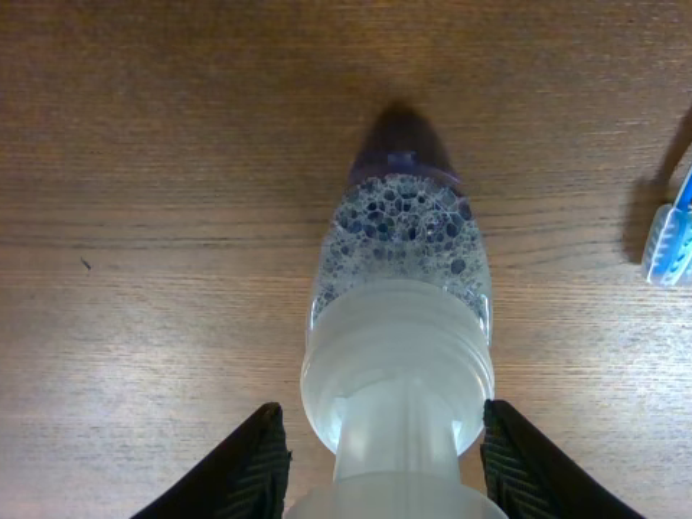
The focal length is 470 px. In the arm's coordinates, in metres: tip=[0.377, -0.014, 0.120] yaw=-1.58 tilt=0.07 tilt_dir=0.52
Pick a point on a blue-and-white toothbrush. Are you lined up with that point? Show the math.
Blue-and-white toothbrush: pixel (684, 237)
Going straight down, the gripper lands at: (398, 225)
Gap right in the image ≈ 0.120 m
Gap up in the image ≈ 0.003 m
Image right, in the arm's axes = (cos(yaw), sin(yaw)) = (cos(-1.58), sin(-1.58)) = (-0.009, -1.000)
Image up, in the arm's axes = (-sin(yaw), cos(yaw)) = (1.000, -0.009)
Move = gap right × image right + gap up × image up = 0.120 × (-0.009, -1.000) + 0.003 × (1.000, -0.009) = (0.002, -0.120) m
Target = tip + move = (0.377, -0.014) + (0.002, -0.120) = (0.379, -0.134) m
Distance to move = √(0.002² + (-0.120)²) = 0.120 m
Lined up (within 0.02 m)? 0.120 ≥ 0.02, so no
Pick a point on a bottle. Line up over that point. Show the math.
Bottle: pixel (398, 368)
Going straight down, the gripper lands at: (398, 225)
Gap right in the image ≈ 0.002 m
Gap up in the image ≈ 0.013 m (as if seen from straight overhead; perspective puts the point's pixel below the landing spot)
Image right, in the arm's axes = (cos(yaw), sin(yaw)) = (cos(-1.58), sin(-1.58)) = (-0.009, -1.000)
Image up, in the arm's axes = (-sin(yaw), cos(yaw)) = (1.000, -0.009)
Move = gap right × image right + gap up × image up = 0.002 × (-0.009, -1.000) + 0.013 × (1.000, -0.009) = (0.013, -0.002) m
Target = tip + move = (0.377, -0.014) + (0.013, -0.002) = (0.390, -0.016) m
Distance to move = √(0.013² + (-0.002)²) = 0.013 m
Lined up before moving (within 0.02 m)? 0.013 < 0.02, so yes
